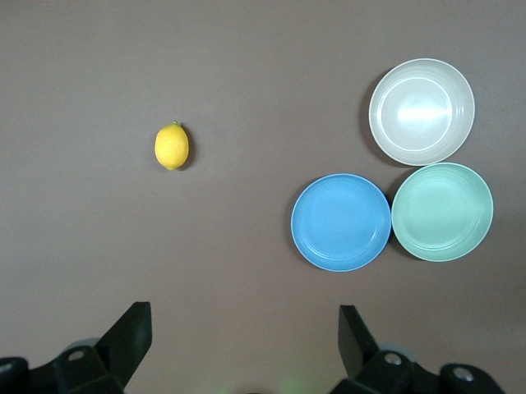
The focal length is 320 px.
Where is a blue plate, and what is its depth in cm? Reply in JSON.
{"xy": [340, 222], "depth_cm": 64.7}
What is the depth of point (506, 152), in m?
0.623
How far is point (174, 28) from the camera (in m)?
0.612
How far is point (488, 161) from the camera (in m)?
0.626
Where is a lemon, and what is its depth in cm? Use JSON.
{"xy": [173, 139], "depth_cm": 58.3}
